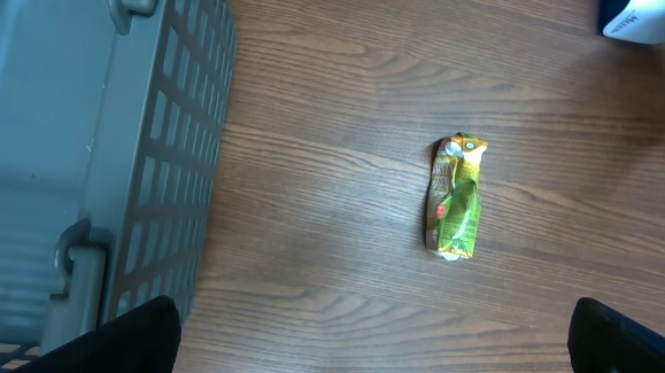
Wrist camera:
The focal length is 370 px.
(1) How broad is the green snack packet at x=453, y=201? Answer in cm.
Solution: 5.6 cm
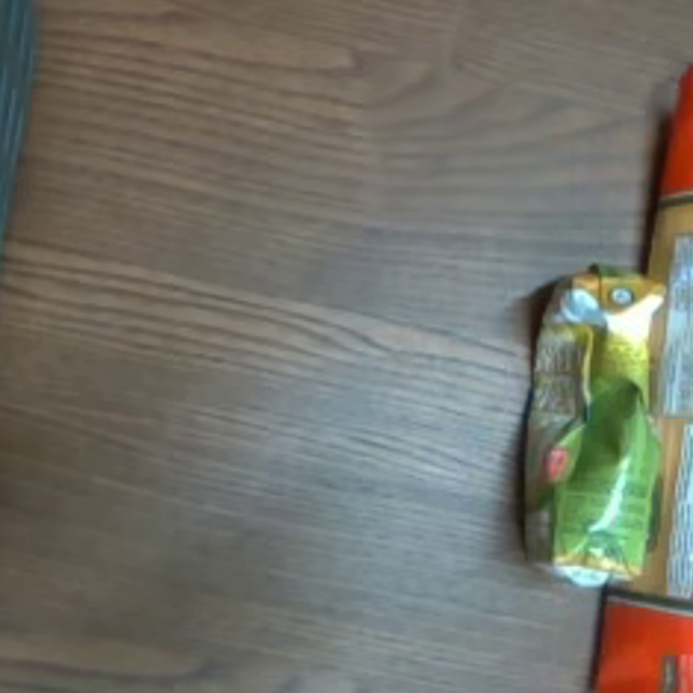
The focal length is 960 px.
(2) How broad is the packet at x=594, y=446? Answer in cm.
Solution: 5.4 cm
